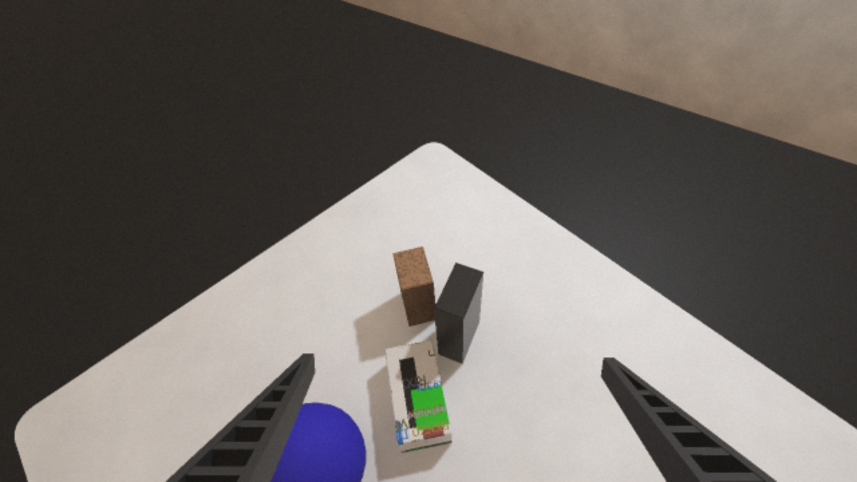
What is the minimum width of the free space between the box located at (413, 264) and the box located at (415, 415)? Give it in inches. About 1.0in.
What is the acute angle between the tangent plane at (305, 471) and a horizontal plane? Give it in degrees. About 23°.
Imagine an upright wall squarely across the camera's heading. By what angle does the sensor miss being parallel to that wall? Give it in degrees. About 54°.
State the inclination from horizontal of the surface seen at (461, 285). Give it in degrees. About 0°.
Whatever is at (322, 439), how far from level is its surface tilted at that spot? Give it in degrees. About 26°.
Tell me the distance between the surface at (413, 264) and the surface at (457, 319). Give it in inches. About 2.4in.
